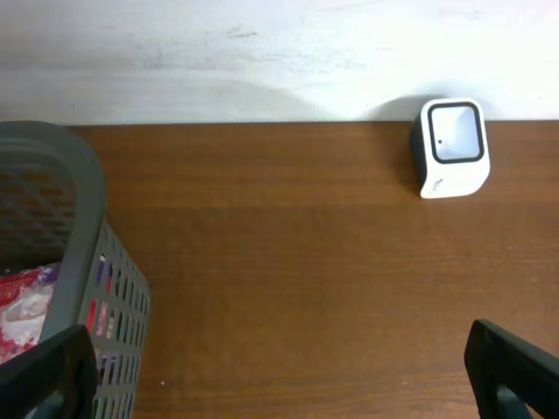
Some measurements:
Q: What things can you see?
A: A grey basket with packets in it, a small white device with a dark-framed square face, and gripper fingers.
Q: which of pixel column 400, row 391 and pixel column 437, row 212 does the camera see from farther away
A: Farther: pixel column 437, row 212
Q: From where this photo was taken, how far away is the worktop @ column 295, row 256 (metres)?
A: Depth: 0.526 meters.
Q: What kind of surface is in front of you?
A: A brown wooden surface.
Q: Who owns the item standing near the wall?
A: I can't tell from the photo.
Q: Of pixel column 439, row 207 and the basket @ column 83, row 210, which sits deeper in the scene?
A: The more distant is pixel column 439, row 207.
